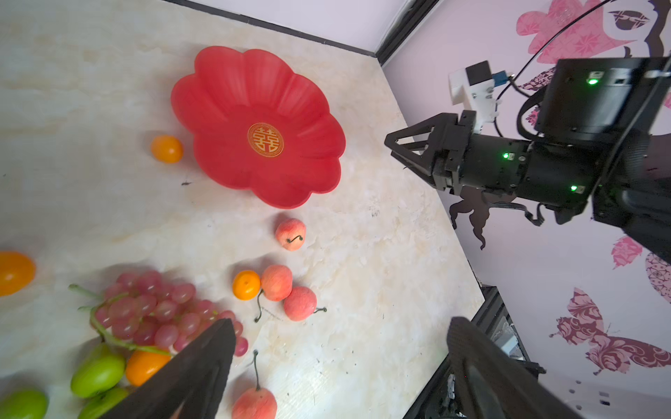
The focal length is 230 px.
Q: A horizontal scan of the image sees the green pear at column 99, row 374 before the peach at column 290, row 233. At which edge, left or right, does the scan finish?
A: right
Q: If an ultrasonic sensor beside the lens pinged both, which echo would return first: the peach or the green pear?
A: the green pear
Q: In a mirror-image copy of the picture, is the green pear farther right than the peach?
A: yes
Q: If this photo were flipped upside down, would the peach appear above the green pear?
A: no
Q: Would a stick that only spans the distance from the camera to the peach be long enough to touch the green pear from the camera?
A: yes
